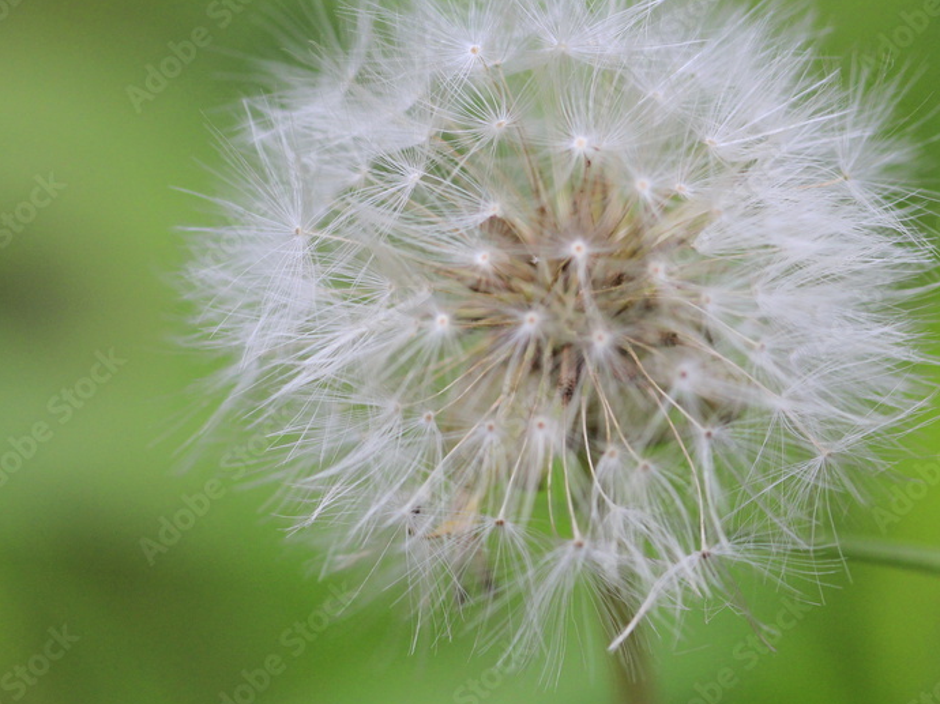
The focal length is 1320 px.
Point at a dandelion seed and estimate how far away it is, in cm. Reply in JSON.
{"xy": [567, 286], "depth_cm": 7.4}
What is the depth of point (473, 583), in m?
0.078
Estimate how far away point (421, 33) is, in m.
0.083
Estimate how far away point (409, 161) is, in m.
0.079
